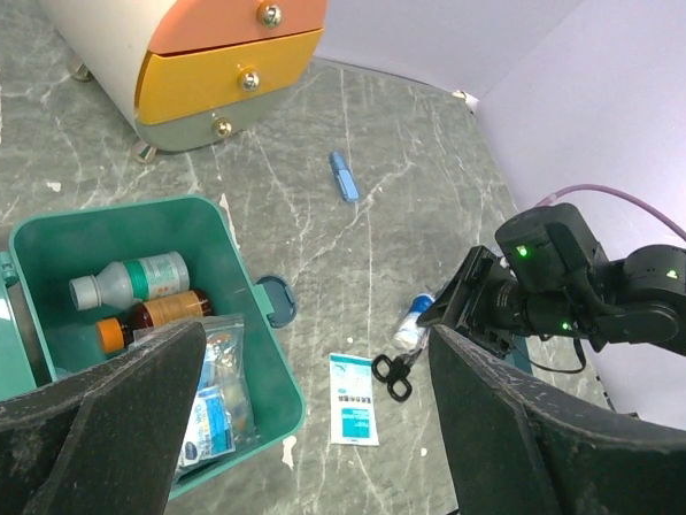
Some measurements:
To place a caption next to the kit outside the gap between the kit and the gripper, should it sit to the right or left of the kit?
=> Left
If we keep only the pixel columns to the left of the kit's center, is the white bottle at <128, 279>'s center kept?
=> Yes
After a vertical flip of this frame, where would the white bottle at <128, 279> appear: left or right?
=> Left
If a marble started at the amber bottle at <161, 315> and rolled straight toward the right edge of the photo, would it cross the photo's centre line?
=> Yes
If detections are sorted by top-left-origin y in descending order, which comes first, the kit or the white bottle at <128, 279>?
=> The kit
